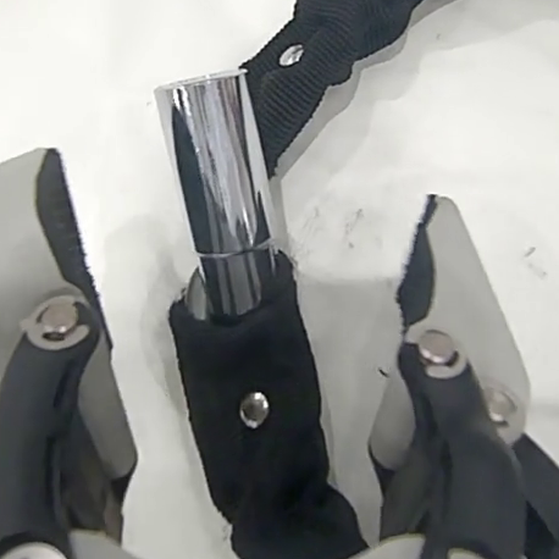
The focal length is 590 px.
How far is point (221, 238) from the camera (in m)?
0.12
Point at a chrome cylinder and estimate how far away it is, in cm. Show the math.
Location: (209, 115)
Opposite edges: (203, 77), (244, 312)
Size in the image = √((244 − 203)² + (312 − 77)²) = 239 px
Real size ≈ 4.7 cm
Depth = focal length × real size / size in the image = 590 × 4.7 / 239 = 11.6 cm
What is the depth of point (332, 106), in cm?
15.0
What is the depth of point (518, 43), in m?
0.14
